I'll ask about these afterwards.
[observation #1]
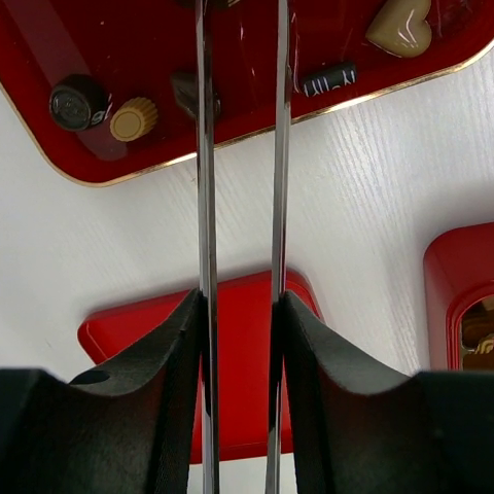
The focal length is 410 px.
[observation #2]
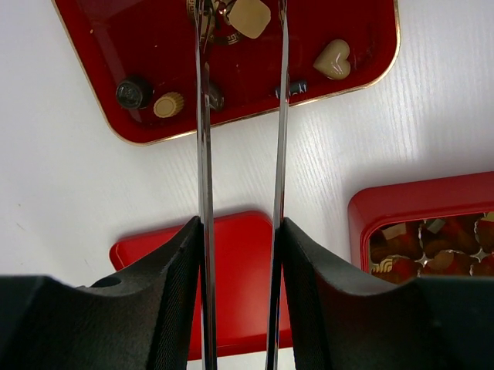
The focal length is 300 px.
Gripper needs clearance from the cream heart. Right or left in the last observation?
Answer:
left
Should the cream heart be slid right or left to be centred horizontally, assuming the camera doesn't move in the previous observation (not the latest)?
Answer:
left
